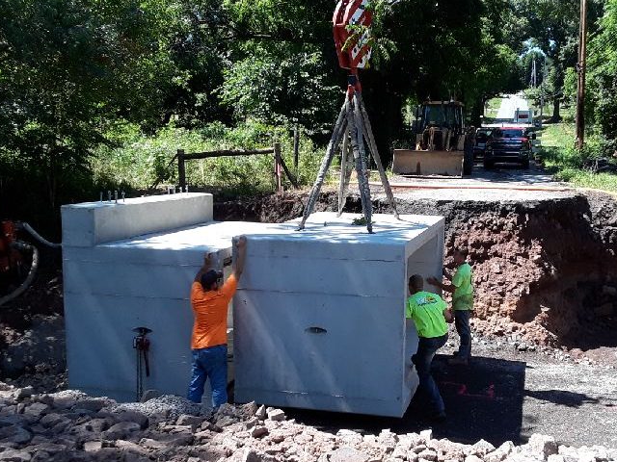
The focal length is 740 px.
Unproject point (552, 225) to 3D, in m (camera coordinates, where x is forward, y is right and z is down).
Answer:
(13.72, 4.60, -0.10)

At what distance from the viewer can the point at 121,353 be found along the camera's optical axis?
8750 mm

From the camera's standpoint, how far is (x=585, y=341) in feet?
42.2

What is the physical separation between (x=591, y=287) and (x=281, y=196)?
6635 millimetres

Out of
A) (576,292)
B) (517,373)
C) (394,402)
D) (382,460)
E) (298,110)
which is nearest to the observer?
(382,460)

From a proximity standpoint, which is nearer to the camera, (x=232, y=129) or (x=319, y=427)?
(x=319, y=427)

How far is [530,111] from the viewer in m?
54.7

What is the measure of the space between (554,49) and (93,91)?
6754 centimetres

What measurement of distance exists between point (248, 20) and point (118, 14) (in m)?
12.6

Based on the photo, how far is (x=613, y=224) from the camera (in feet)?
47.3

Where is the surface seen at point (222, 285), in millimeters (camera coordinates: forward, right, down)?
(8711, -1004, 638)

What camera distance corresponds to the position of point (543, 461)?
5965mm

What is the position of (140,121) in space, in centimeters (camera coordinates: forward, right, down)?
(1654, -369, -240)

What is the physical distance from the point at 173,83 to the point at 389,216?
12.3m

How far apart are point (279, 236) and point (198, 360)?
1622 millimetres

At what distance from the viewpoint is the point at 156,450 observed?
17.4ft

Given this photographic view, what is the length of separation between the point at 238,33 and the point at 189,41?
1840 mm

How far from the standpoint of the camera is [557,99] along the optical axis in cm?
6817

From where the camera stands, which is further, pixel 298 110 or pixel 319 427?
pixel 298 110

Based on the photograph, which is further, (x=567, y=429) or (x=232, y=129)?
(x=232, y=129)

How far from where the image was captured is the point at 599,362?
464 inches

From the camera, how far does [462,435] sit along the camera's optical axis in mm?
8264

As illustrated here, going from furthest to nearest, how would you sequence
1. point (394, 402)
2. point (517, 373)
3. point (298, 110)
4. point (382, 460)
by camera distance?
1. point (298, 110)
2. point (517, 373)
3. point (394, 402)
4. point (382, 460)
